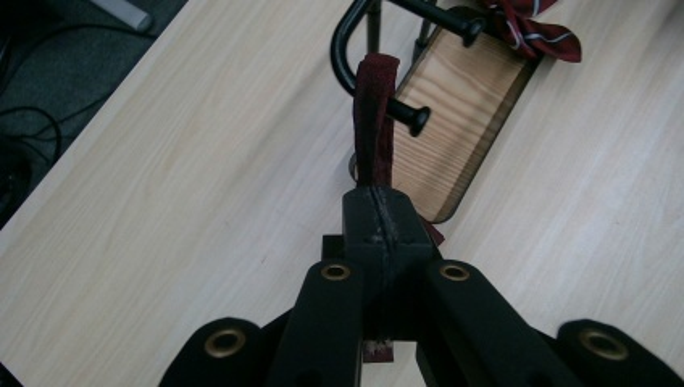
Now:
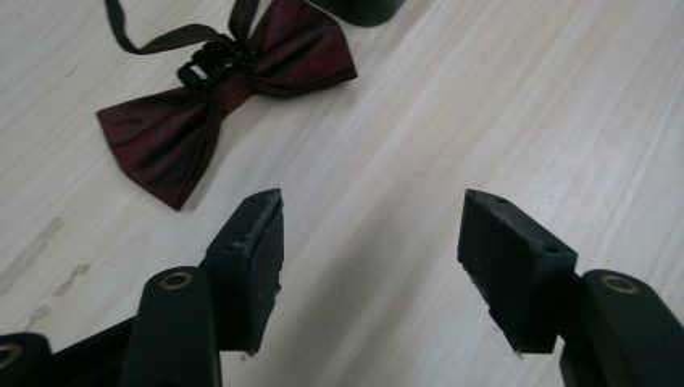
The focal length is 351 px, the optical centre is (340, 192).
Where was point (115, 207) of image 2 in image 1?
hidden
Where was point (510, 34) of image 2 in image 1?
[517, 228]
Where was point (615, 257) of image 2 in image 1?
hidden
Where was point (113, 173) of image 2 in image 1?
hidden
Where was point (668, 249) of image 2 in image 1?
hidden
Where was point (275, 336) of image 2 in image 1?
out of view
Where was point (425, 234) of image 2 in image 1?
hidden
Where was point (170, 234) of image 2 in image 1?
hidden
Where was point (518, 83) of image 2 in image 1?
[523, 261]
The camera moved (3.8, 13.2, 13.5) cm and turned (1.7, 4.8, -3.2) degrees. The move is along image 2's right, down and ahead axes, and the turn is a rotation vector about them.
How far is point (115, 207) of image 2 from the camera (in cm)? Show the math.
In image 1: hidden, so can't triangulate
Depth ≈ 16.3 cm
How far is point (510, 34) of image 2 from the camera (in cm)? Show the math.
In image 1: (517, 228)
Lens distortion: small
Corrected for the turn = (517, 228) rotated by (-1.7, -4.8, 3.2) degrees = (480, 246)
Parallax in y = 246 - 34 = 212 px
Pixels from centre = 246 - 192 = 54 px
Depth = (focal length * move down - pixels from centre * move ahead) / parallax = (351 * 13.2 - 54 * 13.5) / 212 = (4633.2 - 729) / 212 = 3904.2 / 212 = 18.4 cm
